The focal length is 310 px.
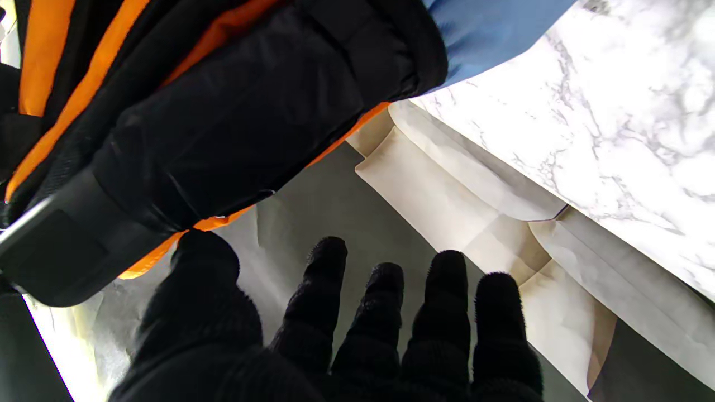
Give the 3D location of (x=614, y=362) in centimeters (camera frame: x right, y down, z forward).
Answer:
(45.7, 25.8, 52.1)

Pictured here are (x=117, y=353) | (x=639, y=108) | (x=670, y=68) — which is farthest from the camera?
(x=117, y=353)

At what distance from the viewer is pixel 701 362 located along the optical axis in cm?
49.3

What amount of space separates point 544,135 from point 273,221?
0.576 meters

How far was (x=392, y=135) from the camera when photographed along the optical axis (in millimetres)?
732

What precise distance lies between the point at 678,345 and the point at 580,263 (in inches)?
7.61

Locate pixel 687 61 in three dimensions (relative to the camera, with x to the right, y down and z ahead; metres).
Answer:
(0.173, -0.078, 0.152)

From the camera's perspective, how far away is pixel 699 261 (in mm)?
281

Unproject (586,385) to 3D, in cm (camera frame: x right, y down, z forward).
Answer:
(41.2, 30.1, 52.8)

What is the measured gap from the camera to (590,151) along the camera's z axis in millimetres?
269

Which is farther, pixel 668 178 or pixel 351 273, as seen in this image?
pixel 351 273

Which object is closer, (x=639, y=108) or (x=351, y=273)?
(x=639, y=108)

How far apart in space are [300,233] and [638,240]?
0.577 metres

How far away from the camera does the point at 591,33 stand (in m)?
0.179

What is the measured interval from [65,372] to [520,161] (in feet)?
4.023

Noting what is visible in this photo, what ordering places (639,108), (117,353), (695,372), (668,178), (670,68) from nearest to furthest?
(670,68) < (639,108) < (668,178) < (695,372) < (117,353)

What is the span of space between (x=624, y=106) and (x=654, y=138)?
1.26 inches

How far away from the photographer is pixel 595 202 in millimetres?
337

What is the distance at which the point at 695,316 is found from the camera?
0.499 metres

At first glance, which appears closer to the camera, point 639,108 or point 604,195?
point 639,108

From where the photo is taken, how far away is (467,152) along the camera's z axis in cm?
64.7

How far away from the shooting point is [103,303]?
844 millimetres
